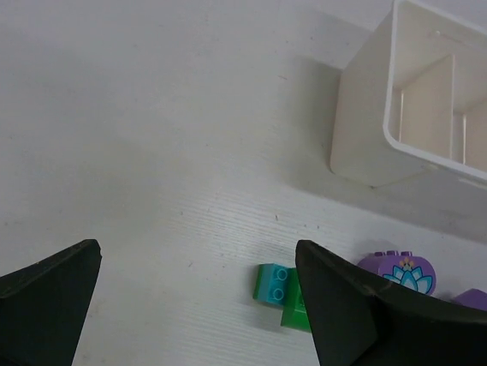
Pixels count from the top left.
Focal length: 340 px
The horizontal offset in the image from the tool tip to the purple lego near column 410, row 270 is 7 inches right.
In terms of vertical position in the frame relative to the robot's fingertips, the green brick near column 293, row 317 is further down.
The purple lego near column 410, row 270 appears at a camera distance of 12 inches.
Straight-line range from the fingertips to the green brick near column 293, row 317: 5 inches.
